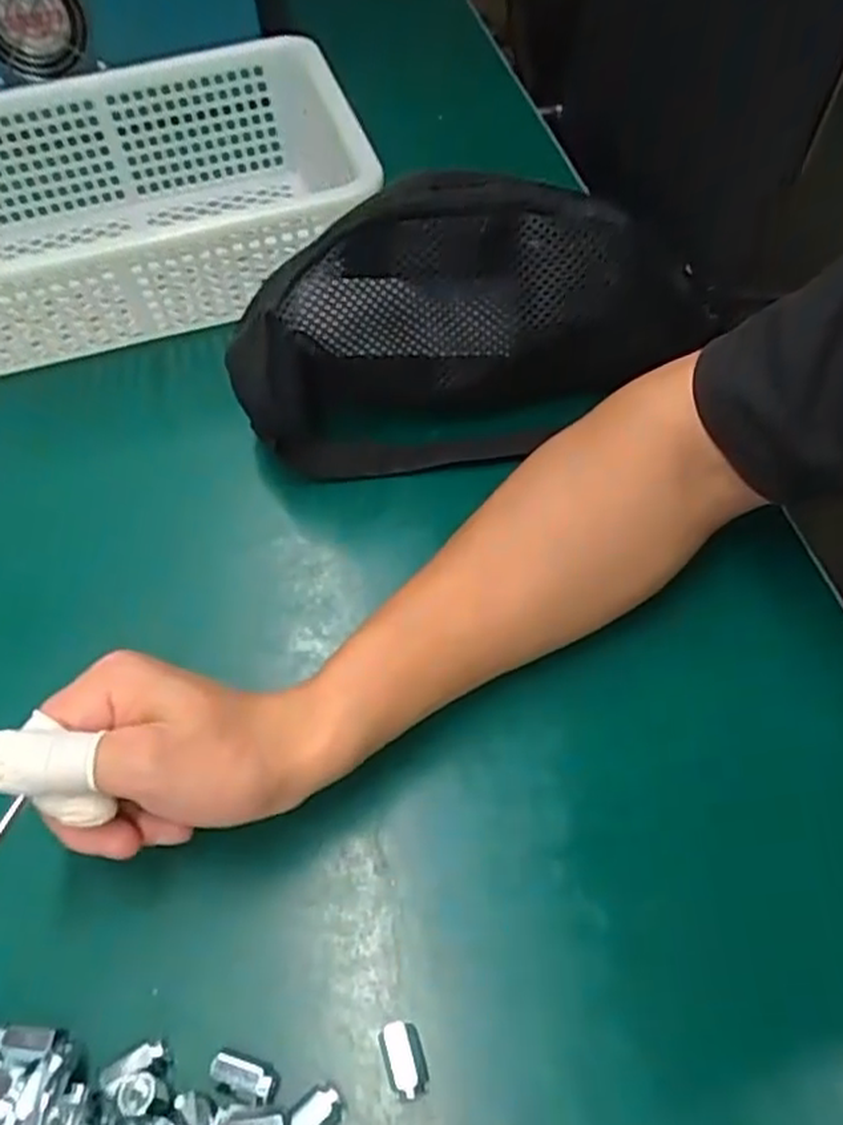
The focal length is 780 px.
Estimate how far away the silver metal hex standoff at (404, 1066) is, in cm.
26.5
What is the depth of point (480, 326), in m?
0.366
